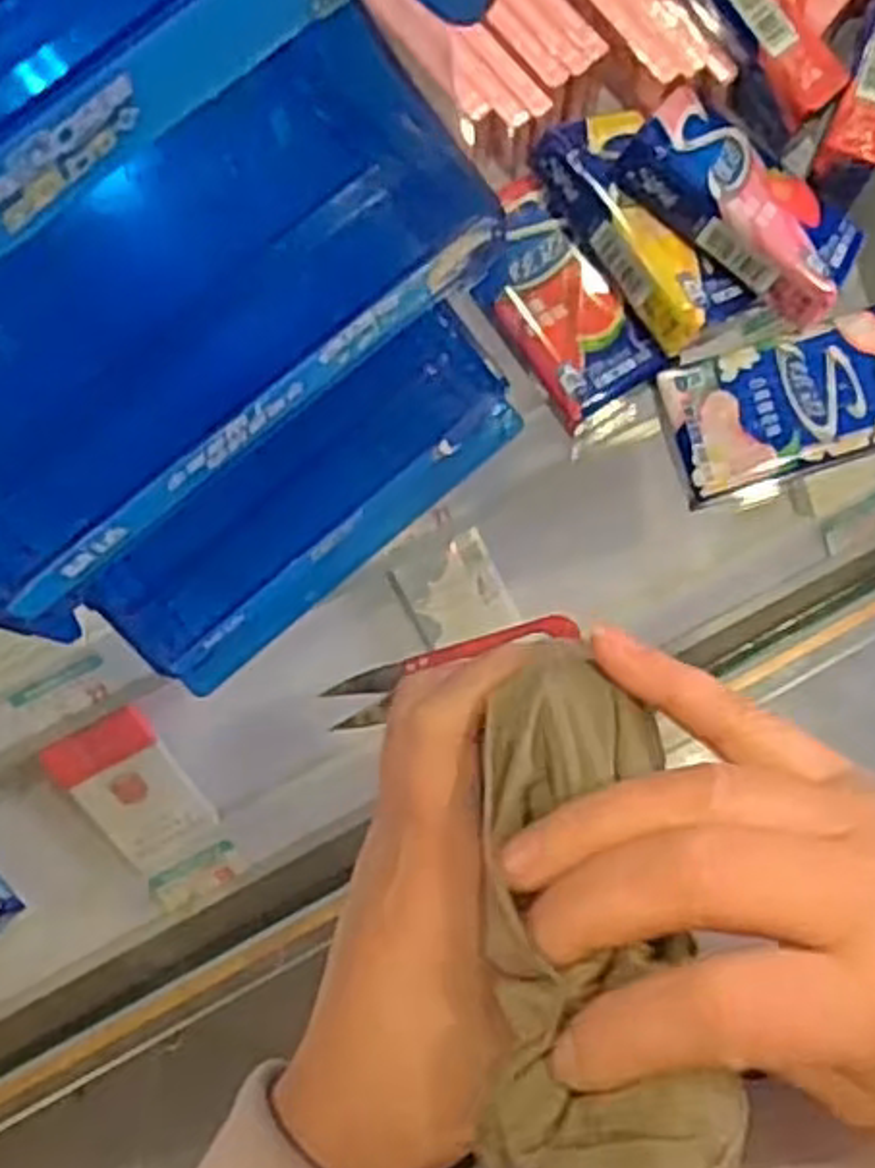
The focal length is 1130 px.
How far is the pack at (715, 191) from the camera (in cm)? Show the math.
Endpoints: (639, 127), (837, 290)
Physical size ≈ 9.6 cm
Size in pixels = √((837 - 639)² + (290 - 127)²) = 256 px
Depth = focal length · physical size / size in pixels = 1130 · 9.6 / 256 = 42.4 cm
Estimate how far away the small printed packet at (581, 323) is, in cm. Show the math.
Endpoints: (504, 195), (647, 385)
Physical size ≈ 9.0 cm
Size in pixels = √((647 - 504)² + (385 - 195)²) = 238 px
Depth = focal length · physical size / size in pixels = 1130 · 9.0 / 238 = 42.7 cm
